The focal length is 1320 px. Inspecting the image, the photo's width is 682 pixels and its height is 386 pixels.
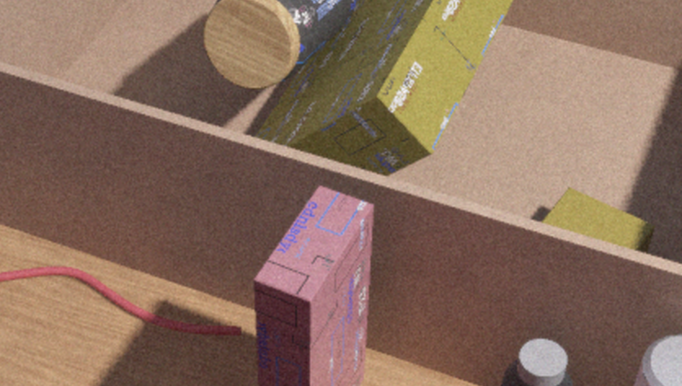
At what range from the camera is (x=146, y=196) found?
939mm

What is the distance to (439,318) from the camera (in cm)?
90.4

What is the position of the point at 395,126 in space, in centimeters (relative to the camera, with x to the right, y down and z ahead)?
(3.7, -4.5, 90.8)

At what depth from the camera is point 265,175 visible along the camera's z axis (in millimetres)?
873

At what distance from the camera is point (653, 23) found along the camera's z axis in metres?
1.156

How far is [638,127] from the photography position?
3.689 feet

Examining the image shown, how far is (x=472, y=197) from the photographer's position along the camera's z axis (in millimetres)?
1064

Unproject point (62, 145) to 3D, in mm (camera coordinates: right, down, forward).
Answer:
(-198, -34, 937)

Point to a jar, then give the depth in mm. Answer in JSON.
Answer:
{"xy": [279, 15], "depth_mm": 977}

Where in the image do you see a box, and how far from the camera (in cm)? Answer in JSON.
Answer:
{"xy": [312, 324], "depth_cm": 77.5}

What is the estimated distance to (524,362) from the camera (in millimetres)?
839

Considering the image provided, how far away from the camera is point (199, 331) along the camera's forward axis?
0.960 metres
